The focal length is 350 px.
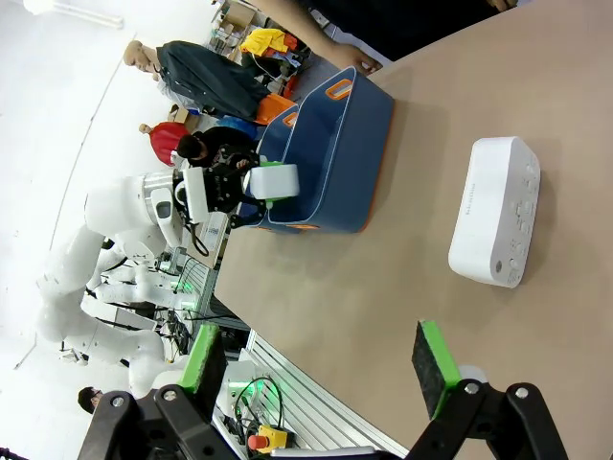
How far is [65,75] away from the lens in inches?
138.64

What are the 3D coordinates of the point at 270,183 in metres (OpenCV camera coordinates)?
(-0.055, -0.078, 0.506)

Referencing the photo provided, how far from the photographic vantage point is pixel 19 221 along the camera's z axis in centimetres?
339.3

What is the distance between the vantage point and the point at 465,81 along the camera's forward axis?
0.42 meters

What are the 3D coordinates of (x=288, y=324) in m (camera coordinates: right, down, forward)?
(-0.037, 0.173, 0.669)

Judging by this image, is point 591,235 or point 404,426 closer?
point 591,235

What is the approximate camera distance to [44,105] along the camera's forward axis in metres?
3.43

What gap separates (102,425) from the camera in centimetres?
7.5

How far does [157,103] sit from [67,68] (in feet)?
4.88

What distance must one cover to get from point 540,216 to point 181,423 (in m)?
0.34

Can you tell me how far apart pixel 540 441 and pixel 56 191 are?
4.99m

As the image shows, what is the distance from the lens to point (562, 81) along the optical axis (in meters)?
0.28

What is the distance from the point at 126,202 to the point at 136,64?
175.3 centimetres

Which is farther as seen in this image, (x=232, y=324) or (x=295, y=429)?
(x=232, y=324)

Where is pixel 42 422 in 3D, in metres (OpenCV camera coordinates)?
(-2.777, 1.943, 2.470)

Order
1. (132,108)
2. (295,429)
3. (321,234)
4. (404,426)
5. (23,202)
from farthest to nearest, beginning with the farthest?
(132,108)
(23,202)
(295,429)
(321,234)
(404,426)

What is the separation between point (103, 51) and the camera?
3.75 m

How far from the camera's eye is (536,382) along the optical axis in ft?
0.80

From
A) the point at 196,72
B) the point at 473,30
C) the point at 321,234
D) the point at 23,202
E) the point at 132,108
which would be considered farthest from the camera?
the point at 132,108

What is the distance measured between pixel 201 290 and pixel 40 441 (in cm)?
263.7

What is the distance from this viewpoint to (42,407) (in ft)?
8.61

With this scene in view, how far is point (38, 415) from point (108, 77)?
14.172 feet

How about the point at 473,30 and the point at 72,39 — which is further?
the point at 72,39
